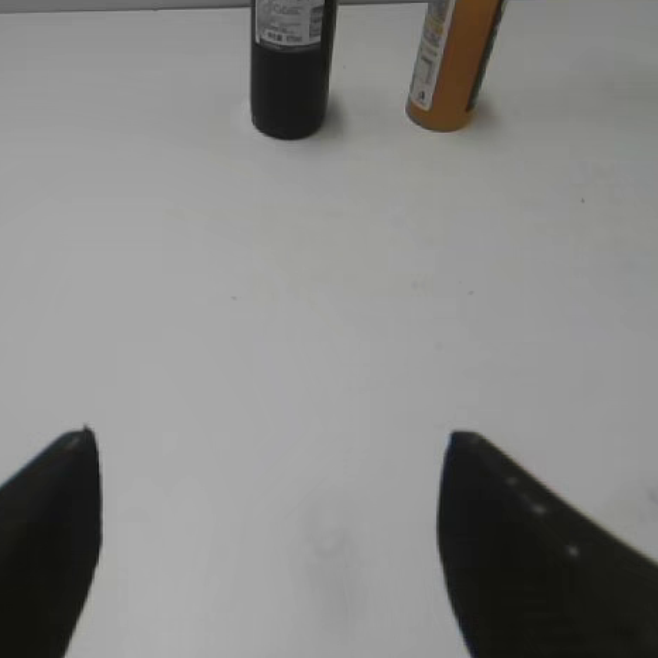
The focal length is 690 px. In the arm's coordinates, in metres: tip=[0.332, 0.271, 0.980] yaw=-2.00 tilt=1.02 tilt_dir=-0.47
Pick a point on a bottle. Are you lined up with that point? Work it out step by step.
Bottle: at (465, 14)
Spot straight below the gripper: below the image
Offset right in the image ≈ 0.139 m
Offset up in the image ≈ 0.380 m
Image right, in the arm's axes = (cos(yaw), sin(yaw)) = (cos(-2.00), sin(-2.00)) = (-0.416, -0.909)
Image up, in the arm's axes = (-sin(yaw), cos(yaw)) = (0.909, -0.416)
Move = offset right · image right + offset up · image up = 0.139 · (-0.416, -0.909) + 0.380 · (0.909, -0.416) = (0.288, -0.284) m
New position = tip + move = (0.332, 0.271) + (0.288, -0.284) = (0.620, -0.013) m
Length of the move = √(0.288² + (-0.284)²) = 0.404 m
Lined up (within 0.02 m)? 0.404 ≥ 0.02, so no
